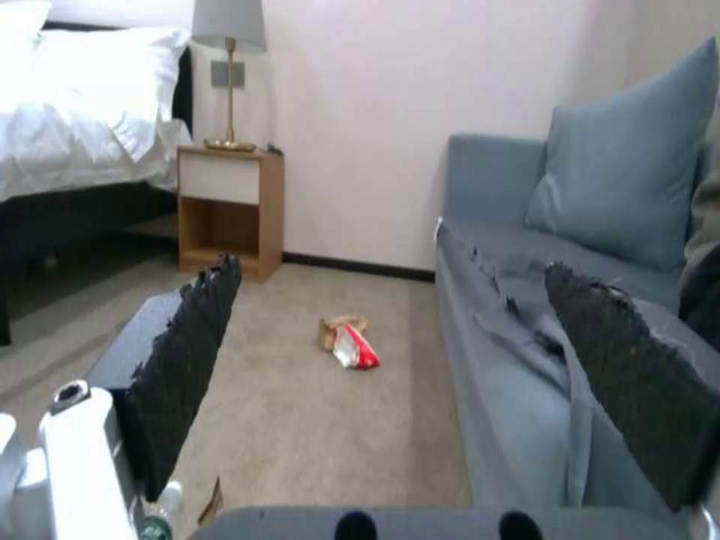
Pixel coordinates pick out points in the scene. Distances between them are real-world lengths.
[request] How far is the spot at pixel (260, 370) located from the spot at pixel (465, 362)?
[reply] 62.4 centimetres
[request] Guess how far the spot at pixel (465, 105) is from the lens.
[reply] 176.7 centimetres
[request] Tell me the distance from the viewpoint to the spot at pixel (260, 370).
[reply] 108.1 centimetres
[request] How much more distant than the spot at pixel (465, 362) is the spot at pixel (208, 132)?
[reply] 121.0 centimetres
